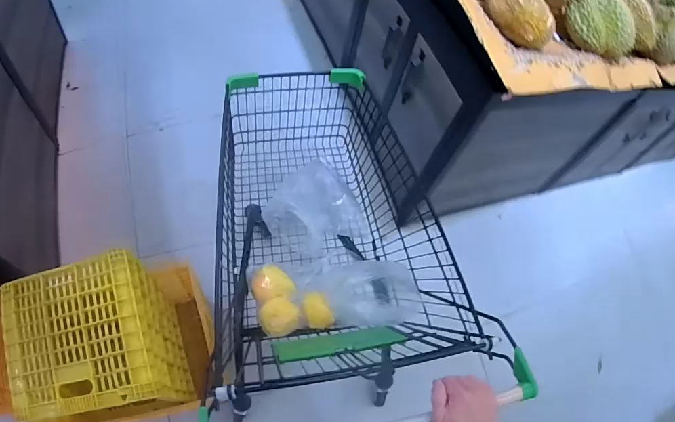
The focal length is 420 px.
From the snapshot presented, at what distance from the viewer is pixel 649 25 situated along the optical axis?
98.7 centimetres

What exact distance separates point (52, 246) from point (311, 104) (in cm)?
115.8

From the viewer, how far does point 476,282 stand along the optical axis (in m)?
1.656

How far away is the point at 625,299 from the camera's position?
1683mm

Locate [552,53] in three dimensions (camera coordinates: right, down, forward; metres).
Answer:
(0.567, -0.413, 0.934)

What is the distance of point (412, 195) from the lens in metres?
1.561

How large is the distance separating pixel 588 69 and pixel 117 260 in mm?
1323

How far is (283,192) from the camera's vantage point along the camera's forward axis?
3.739ft

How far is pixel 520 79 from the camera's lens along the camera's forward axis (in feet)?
2.845

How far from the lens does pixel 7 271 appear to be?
979mm

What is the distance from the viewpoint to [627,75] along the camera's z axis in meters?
1.032

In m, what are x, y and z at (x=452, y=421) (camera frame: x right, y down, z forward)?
(0.166, 0.289, 0.516)

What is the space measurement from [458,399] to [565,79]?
0.822 m

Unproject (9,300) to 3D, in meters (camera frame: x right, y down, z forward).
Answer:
(-0.824, 0.218, 0.801)

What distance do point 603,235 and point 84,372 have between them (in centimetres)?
225.0

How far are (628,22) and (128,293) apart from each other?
1.512 m

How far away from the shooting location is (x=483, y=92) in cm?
104.0

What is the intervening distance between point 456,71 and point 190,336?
4.305ft
